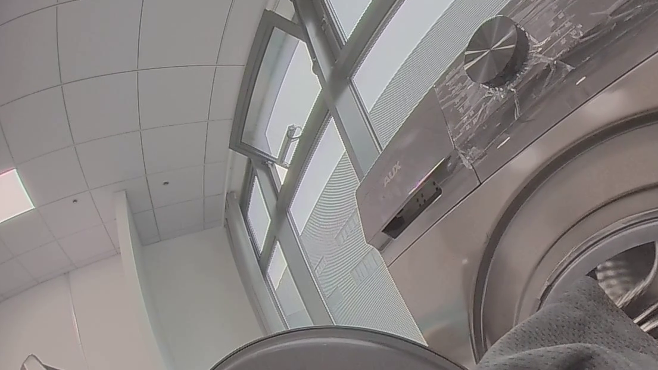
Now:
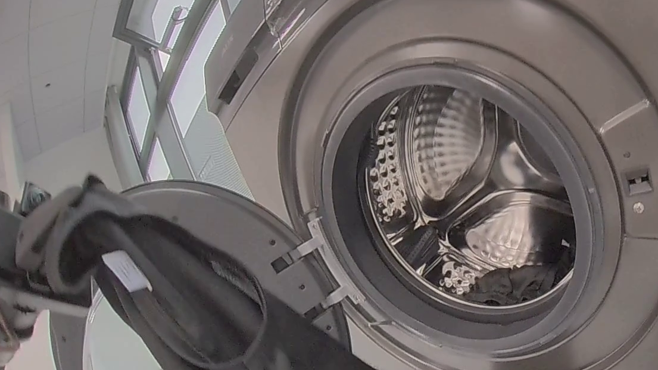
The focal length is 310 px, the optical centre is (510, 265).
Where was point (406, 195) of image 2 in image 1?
hidden
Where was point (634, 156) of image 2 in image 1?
out of view
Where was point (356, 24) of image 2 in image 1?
[590, 158]
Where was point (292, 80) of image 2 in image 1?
[495, 220]
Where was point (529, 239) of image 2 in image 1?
out of view
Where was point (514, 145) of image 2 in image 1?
out of view
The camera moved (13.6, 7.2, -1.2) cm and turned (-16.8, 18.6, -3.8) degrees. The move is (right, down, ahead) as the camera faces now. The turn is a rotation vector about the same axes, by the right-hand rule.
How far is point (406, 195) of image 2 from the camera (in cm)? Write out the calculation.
In image 1: hidden, so can't triangulate
Depth by eye ≈ 62.9 cm
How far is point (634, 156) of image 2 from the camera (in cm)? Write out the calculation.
In image 1: out of view, so can't triangulate
Depth by eye ≈ 21.1 cm
